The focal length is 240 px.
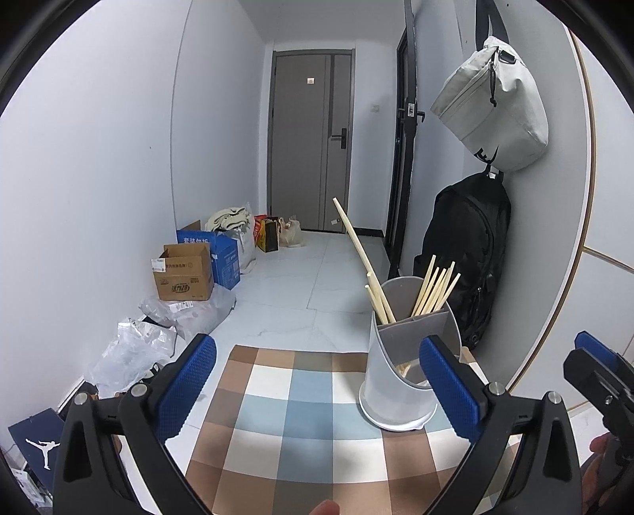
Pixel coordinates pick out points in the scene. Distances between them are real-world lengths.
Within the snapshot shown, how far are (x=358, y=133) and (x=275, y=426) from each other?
2454 mm

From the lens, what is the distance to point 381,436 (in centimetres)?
25.7

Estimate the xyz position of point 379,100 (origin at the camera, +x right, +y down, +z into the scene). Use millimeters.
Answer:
(618, -1674, 1924)

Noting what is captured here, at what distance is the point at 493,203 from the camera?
389 mm

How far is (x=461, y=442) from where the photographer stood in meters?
0.226

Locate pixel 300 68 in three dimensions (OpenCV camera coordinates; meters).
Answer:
(-0.162, -2.083, 1.875)

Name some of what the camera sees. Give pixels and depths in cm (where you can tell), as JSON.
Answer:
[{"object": "grey door", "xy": [309, 139], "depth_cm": 221.6}, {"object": "grey bag", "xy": [495, 103]}, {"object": "black backpack", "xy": [472, 254], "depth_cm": 39.9}, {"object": "grey utensil holder", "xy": [400, 392], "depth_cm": 22.5}, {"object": "checked tablecloth", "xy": [301, 428], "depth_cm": 26.9}]

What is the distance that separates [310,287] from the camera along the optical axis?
4.876 feet

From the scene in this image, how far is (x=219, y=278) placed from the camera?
1.255 meters

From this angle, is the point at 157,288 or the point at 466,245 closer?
the point at 466,245

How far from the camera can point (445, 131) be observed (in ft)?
2.564

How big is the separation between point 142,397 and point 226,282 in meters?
1.344

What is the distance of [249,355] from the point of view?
0.389 metres

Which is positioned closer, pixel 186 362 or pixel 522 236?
pixel 186 362

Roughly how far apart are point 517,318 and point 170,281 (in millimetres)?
1238

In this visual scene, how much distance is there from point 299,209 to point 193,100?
1652 millimetres

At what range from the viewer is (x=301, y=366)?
14.86 inches

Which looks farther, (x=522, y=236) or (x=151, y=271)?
(x=151, y=271)
